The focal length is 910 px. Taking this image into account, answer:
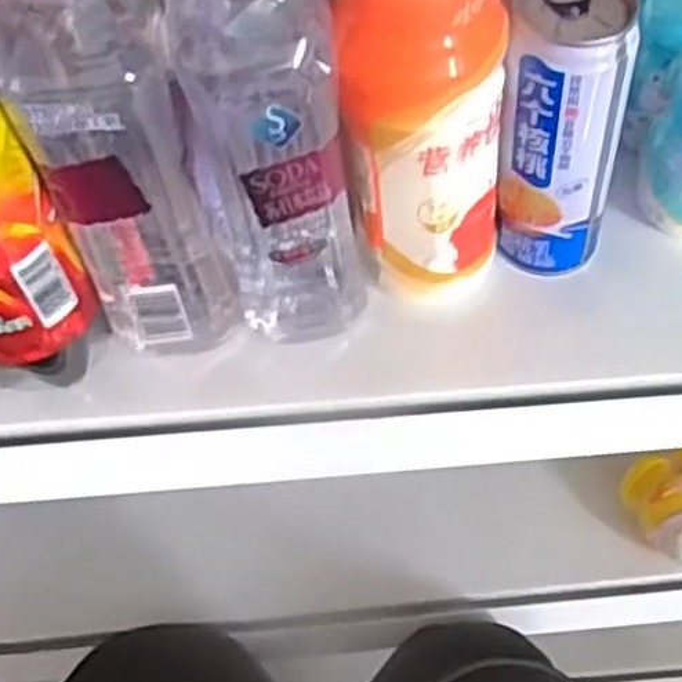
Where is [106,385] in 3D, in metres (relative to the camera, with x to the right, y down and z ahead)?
(-0.106, 0.022, 0.438)

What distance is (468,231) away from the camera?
0.405 meters

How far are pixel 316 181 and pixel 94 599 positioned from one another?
0.475m

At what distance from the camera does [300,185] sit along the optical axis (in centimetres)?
35.2

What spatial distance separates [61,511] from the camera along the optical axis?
0.737m

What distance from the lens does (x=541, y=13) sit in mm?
348

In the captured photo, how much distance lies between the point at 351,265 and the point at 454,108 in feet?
0.290

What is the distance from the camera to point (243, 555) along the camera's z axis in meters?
0.748

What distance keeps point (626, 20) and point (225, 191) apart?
0.167 metres

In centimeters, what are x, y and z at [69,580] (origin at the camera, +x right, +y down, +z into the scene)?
(-20.4, 18.5, 71.8)

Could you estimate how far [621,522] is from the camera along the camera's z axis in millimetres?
638

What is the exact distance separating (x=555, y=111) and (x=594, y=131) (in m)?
0.024

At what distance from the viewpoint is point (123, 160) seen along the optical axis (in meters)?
0.337

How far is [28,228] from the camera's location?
35.9cm

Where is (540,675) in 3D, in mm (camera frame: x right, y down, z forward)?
(126, 211, 546)

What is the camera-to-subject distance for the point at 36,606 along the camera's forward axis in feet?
2.353

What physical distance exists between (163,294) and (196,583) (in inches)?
15.78
